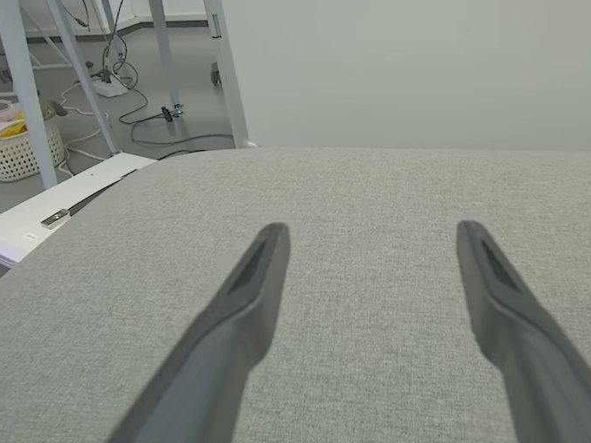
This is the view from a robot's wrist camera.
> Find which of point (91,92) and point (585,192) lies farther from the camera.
It's point (91,92).
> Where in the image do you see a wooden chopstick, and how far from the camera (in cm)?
I can't tell, because I don't see any wooden chopstick.
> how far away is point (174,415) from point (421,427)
They're about 16.7 centimeters apart.
